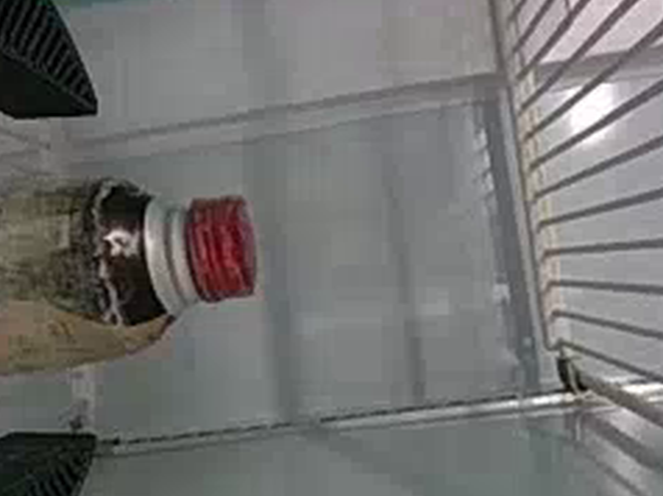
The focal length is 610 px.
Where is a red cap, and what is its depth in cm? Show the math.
Location: (224, 263)
Edges: (214, 199), (228, 295)
Span in pixels = √((228 − 214)² + (295 − 199)²) = 97 px
Physical span ≈ 3.4 cm
Depth = focal length × physical span ÷ span in pixels = 610 × 3.4 ÷ 97 = 21.4 cm
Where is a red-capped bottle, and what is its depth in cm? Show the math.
Location: (40, 280)
Edges: (53, 185), (74, 362)
Span in pixels = √((74 − 53)² + (362 − 185)²) = 178 px
Physical span ≈ 6.3 cm
Depth = focal length × physical span ÷ span in pixels = 610 × 6.3 ÷ 178 = 21.6 cm
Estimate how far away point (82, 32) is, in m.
0.38
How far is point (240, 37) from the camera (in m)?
0.37
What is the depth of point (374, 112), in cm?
37.9
